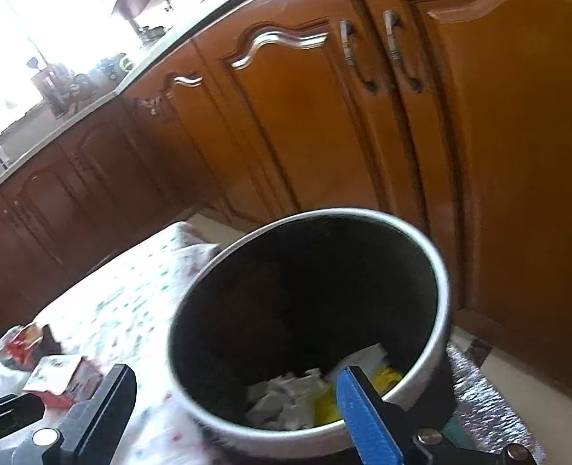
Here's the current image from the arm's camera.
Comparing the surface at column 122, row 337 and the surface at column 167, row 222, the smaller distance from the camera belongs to the surface at column 122, row 337.
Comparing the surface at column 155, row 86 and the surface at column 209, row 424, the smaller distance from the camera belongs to the surface at column 209, row 424.
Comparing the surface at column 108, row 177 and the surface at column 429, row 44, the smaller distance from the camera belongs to the surface at column 429, row 44.
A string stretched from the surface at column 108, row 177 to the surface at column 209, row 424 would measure 153.1 cm.
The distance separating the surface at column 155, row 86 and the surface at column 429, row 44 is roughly 94.0 cm.
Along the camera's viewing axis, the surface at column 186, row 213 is 169.9 cm out.
